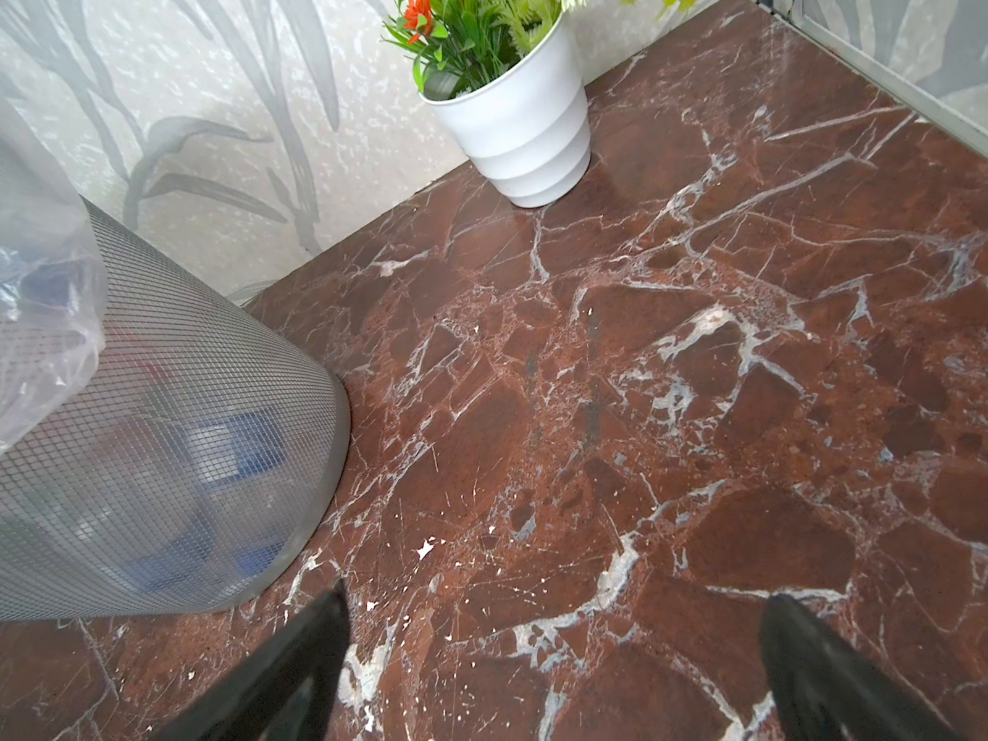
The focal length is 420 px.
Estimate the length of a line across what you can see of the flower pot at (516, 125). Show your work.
Real size ≈ 10.9 cm
Edge pixels: (506, 73), (574, 185)
Apparent size = √((574 - 506)² + (185 - 73)²) = 131 px
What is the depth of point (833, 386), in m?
0.223
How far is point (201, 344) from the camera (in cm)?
27.8
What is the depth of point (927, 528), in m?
0.183
